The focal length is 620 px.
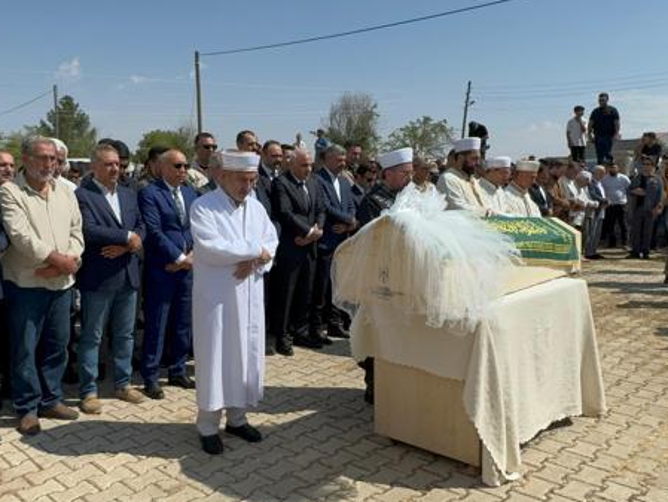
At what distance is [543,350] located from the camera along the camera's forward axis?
426 centimetres

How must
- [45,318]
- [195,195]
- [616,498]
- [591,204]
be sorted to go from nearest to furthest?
[616,498] → [45,318] → [195,195] → [591,204]

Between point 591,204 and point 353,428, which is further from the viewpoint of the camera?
point 591,204

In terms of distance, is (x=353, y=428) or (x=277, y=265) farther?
(x=277, y=265)

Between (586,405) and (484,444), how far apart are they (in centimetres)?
154

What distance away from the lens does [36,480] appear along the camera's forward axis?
3690mm

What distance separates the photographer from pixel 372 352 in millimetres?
4481

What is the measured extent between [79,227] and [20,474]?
1689 mm

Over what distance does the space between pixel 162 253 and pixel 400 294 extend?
2122 mm

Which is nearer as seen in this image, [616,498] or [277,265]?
[616,498]

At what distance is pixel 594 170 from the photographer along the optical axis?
14.3m

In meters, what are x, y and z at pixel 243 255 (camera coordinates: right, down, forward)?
(-0.59, 0.03, 3.96)

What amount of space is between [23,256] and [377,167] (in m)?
7.60

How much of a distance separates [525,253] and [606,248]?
12142mm

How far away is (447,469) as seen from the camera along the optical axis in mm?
3999

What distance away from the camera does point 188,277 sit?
5.25 metres

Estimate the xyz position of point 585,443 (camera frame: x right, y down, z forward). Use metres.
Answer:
(1.71, 1.31, 4.44)

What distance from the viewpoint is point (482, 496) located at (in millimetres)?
3688

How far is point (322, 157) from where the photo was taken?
7.94m

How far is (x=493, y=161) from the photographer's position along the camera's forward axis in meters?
6.38

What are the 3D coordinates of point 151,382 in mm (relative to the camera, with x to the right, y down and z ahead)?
(-1514, 1077, 5096)

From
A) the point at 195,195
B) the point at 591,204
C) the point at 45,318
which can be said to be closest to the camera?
the point at 45,318

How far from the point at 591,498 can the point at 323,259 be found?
377 centimetres
